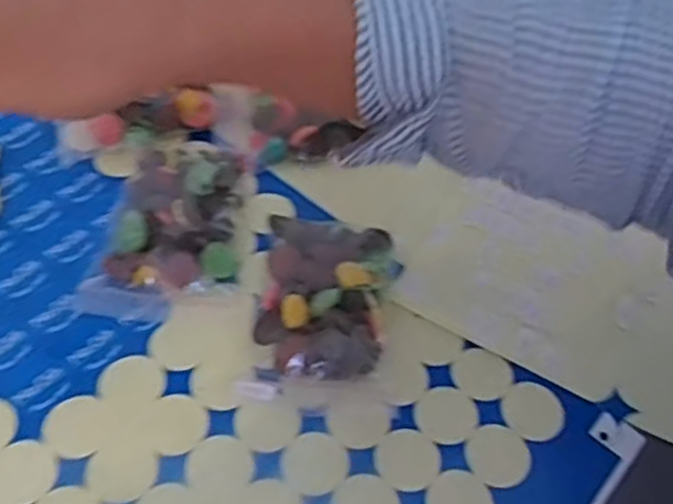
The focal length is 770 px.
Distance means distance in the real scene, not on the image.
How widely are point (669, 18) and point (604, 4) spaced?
2.5 cm

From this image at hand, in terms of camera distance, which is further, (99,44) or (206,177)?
(206,177)

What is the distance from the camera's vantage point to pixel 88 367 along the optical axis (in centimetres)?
37.1

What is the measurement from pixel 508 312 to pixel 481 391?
4.9 centimetres

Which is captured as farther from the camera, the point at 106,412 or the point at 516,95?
the point at 106,412

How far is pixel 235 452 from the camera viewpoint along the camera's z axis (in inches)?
13.81

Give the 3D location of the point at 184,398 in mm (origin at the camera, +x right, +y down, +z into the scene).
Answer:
(-72, 69, 365)

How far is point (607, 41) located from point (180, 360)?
0.784 ft

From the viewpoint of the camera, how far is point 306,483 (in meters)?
0.345

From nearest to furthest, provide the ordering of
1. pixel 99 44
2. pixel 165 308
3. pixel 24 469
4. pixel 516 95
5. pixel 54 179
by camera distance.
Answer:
pixel 99 44 → pixel 516 95 → pixel 24 469 → pixel 165 308 → pixel 54 179

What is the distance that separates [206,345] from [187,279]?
0.123ft

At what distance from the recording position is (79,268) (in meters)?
0.402

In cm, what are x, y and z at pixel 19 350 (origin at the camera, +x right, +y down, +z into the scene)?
(-15.3, 4.8, 37.5)

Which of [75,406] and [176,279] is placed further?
[176,279]

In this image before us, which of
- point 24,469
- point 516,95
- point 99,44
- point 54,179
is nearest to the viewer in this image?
point 99,44

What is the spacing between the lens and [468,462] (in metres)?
0.355

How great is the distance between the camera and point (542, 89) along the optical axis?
27.9cm

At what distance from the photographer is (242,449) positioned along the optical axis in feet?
1.155

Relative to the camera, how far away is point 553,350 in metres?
0.391

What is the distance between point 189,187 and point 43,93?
0.156m

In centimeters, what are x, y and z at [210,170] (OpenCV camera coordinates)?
(-6.9, -4.5, 42.1)

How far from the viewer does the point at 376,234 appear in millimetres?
413

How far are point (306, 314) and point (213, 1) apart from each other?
167 millimetres
